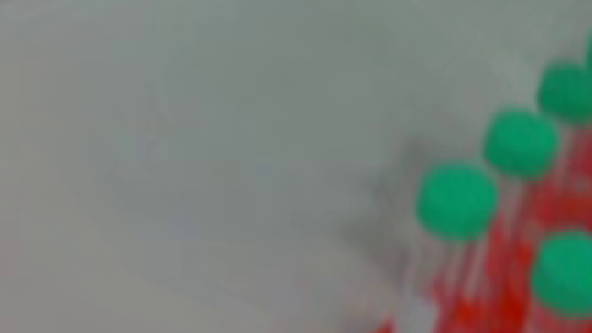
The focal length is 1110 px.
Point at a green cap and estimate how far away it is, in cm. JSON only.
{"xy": [578, 264], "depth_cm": 27.1}
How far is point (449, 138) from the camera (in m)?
0.502
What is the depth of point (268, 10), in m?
0.570
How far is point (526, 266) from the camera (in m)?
0.349
